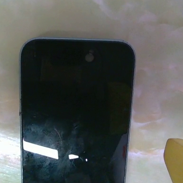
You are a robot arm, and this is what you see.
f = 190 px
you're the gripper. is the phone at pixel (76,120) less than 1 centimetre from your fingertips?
no
